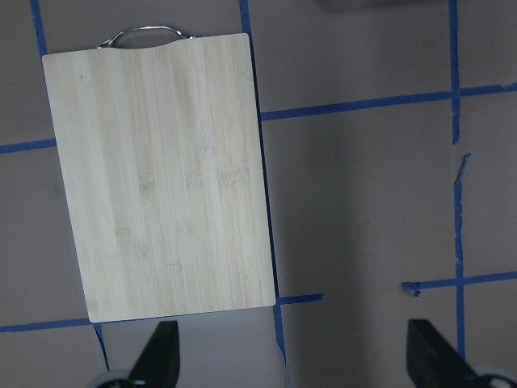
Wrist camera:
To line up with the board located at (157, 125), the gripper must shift left.
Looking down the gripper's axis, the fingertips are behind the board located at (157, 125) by 11.7 inches.
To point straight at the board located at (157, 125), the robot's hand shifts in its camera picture up.
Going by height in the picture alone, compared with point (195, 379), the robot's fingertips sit higher.
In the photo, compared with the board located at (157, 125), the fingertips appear lower.
